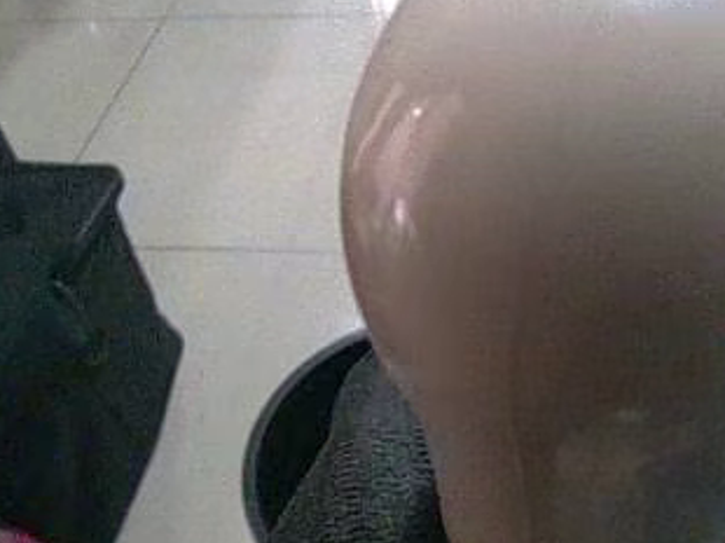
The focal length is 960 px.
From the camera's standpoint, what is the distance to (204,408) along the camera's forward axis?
99.2cm

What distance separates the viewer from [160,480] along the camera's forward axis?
36.84 inches

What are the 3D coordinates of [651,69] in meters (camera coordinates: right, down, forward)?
(0.017, -0.012, 0.053)

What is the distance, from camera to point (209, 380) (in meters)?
1.016

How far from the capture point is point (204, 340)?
1.058m

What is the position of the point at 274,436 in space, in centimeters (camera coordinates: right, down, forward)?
(-6.0, 11.5, 66.6)

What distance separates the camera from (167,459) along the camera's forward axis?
3.125ft

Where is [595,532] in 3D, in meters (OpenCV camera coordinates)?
(0.014, 0.016, 0.055)

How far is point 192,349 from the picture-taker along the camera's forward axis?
3.443ft

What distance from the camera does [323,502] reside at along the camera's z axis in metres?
0.069

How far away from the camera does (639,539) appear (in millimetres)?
56

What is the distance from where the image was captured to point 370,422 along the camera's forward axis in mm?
71
